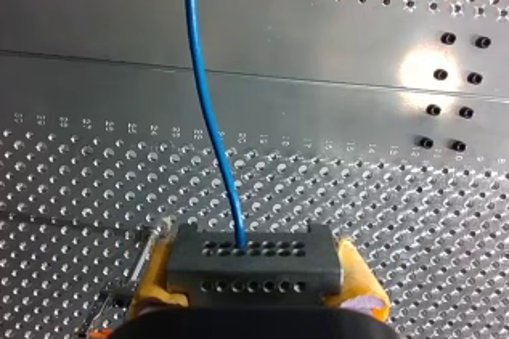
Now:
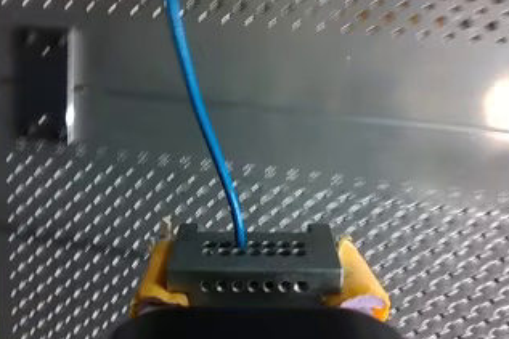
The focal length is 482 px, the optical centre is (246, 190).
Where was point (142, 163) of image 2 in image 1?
[42, 124]
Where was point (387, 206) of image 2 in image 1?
[291, 161]
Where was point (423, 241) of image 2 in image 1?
[324, 194]
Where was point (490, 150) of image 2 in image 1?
[383, 106]
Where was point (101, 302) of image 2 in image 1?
[10, 269]
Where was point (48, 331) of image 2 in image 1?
out of view
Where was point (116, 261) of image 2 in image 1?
[22, 226]
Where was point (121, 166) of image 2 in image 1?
[19, 128]
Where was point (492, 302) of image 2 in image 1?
[387, 247]
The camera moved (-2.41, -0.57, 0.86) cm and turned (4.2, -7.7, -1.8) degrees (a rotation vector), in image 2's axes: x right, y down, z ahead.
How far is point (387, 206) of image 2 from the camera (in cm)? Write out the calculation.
Same point in image 1: (291, 161)
Lens distortion: small
With the camera's turn undone = (291, 161) rotated by (-4.2, 7.7, 1.8) degrees = (358, 199)
Shift in x = 358 - 387 = -29 px
Pixels from centre = 358 - 246 = 112 px
Depth = (focal length * move right - pixels from centre * move ahead) / shift = (482 * (-2.41) - 112 * 0.86) / (-29) = (-1161.62 - 96.32) / (-29) = -1257.94 / (-29) = 43.4 cm
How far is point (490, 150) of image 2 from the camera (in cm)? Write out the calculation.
Same point in image 1: (383, 106)
Lens distortion: small
With the camera's turn undone = (383, 106) rotated by (-4.2, 7.7, 1.8) degrees = (457, 144)
Shift in x = 457 - 490 = -33 px
Pixels from centre = 457 - 246 = 211 px
Depth = (focal length * move right - pixels from centre * move ahead) / shift = (482 * (-2.41) - 211 * 0.86) / (-33) = (-1161.62 - 181.46) / (-33) = -1343.08 / (-33) = 40.7 cm
